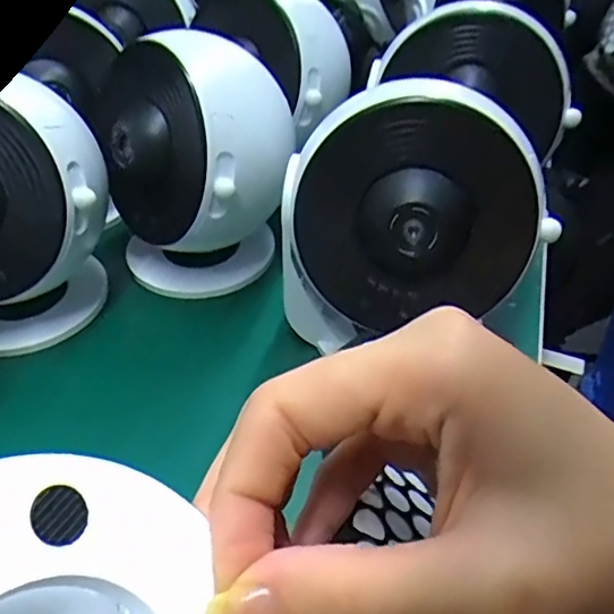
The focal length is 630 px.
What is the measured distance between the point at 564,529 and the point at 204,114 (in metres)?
0.226

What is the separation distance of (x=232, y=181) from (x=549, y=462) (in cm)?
20.8

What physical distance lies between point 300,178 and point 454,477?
6.54 inches

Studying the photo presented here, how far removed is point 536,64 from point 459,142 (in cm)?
11.9

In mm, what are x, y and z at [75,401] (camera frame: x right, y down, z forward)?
(-113, 46, 307)

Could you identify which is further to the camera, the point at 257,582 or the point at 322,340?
the point at 322,340

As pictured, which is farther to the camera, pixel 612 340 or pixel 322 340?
pixel 612 340

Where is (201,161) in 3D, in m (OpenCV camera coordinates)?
(-0.048, -0.066, 0.285)

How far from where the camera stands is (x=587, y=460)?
117 mm

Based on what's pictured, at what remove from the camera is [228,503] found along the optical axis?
120 mm

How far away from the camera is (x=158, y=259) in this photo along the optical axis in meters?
0.357

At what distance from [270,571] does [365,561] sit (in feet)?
0.058

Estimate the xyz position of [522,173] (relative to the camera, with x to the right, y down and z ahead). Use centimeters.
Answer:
(8.4, -5.2, 24.5)

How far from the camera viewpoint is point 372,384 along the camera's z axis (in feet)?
0.393

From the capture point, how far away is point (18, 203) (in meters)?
0.274

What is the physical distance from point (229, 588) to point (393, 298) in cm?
16.9

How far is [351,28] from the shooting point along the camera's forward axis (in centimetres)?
42.0

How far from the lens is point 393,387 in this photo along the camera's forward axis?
0.391ft

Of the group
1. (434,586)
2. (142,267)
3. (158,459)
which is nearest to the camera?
(434,586)

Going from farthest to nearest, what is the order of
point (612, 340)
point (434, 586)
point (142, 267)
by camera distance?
point (612, 340) > point (142, 267) > point (434, 586)

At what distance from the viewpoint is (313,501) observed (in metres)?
0.159

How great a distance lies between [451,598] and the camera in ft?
0.350

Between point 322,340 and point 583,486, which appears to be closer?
point 583,486
